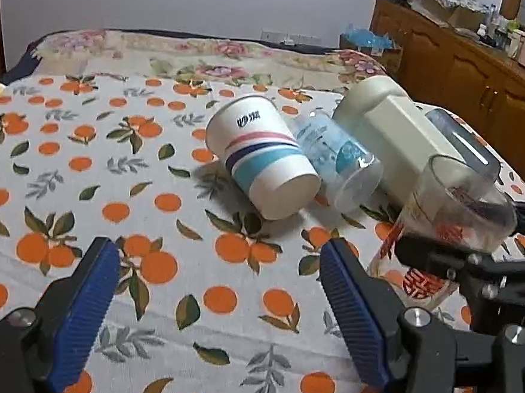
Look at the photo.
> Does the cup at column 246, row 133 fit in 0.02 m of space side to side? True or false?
False
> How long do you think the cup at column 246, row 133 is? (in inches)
4.0 in
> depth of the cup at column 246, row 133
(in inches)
10.9 in
